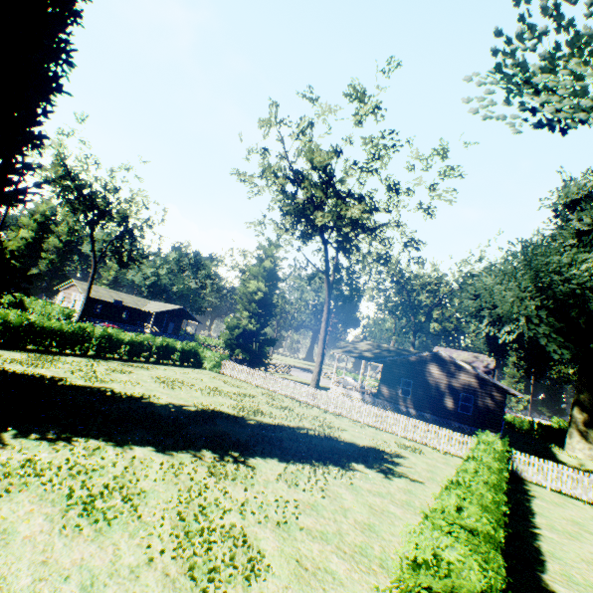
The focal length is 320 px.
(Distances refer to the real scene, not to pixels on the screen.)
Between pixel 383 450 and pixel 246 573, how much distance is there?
1223 cm

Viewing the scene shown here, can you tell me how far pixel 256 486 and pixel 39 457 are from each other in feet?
18.0

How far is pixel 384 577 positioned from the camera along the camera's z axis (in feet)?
21.0

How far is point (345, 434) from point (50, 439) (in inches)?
542

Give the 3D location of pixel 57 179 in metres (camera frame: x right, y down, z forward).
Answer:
(-28.60, -13.97, 37.75)

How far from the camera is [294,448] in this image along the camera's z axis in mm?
13228

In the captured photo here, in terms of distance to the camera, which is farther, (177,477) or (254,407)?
(254,407)

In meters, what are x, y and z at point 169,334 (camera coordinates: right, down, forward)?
(-24.16, 7.28, 60.45)

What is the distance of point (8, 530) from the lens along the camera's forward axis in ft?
17.3

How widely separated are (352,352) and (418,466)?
19.2 meters

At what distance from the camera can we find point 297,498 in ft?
29.0

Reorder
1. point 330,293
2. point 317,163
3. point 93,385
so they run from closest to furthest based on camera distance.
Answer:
point 93,385
point 317,163
point 330,293

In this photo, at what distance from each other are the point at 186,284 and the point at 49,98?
204 feet

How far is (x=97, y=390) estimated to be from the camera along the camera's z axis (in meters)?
14.6

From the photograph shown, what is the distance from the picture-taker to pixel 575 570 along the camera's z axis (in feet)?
28.2

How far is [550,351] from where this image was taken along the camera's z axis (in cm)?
2652

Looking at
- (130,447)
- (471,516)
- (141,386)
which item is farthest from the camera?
(141,386)

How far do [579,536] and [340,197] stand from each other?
821 inches

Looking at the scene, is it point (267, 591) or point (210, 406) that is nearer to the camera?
point (267, 591)

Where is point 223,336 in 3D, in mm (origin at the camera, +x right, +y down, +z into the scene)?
(-8452, 4641, 36693)

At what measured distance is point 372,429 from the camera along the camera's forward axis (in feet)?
69.4

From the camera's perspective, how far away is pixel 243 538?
6.43m

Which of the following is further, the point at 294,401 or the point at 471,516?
the point at 294,401
